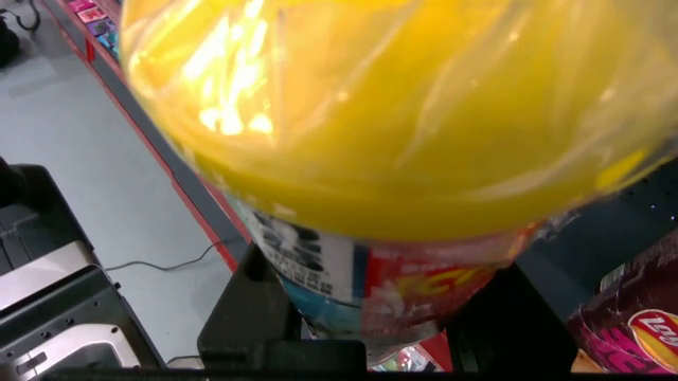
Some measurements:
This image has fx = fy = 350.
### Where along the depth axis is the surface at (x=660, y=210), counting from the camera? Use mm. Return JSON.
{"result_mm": 419}

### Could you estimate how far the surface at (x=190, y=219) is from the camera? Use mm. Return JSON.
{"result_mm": 1425}

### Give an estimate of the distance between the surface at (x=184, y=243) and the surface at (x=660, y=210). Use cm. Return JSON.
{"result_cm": 138.3}

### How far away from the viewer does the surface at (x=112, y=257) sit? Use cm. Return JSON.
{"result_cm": 134.8}

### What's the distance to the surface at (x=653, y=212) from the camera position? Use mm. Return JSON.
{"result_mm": 425}

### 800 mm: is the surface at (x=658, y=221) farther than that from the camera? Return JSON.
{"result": false}

